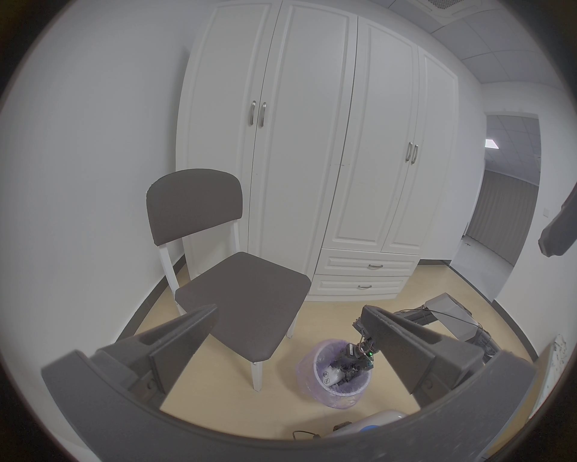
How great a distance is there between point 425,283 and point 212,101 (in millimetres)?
2332

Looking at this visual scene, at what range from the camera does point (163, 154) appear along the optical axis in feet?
2.371

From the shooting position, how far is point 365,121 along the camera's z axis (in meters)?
0.585

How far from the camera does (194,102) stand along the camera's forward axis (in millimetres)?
513

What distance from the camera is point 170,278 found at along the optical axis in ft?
1.384

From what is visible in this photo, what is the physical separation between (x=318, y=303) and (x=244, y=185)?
0.893 m

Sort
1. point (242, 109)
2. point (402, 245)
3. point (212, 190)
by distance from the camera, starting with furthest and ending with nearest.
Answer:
point (402, 245) > point (242, 109) > point (212, 190)

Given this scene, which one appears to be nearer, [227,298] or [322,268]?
[227,298]

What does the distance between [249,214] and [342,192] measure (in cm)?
46.6

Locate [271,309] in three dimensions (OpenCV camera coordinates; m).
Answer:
(-0.052, 0.235, 0.443)

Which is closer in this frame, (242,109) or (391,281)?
(242,109)

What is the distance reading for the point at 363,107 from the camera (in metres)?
0.557

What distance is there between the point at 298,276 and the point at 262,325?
264 millimetres

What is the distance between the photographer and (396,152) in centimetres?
64.4

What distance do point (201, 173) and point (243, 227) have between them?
37.4cm

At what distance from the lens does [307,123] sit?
590 millimetres

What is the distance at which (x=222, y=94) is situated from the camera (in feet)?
1.682

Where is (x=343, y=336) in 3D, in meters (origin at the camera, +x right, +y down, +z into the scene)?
(0.329, 0.625, 0.794)

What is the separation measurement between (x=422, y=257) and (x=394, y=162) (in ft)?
5.602

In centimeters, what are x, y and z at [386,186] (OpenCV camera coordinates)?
(51.8, -24.1, 71.9)

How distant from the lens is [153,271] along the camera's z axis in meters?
0.773

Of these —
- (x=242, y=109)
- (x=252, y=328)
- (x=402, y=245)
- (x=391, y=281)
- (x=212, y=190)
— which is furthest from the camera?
(x=391, y=281)

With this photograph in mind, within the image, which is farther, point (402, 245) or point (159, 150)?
point (402, 245)
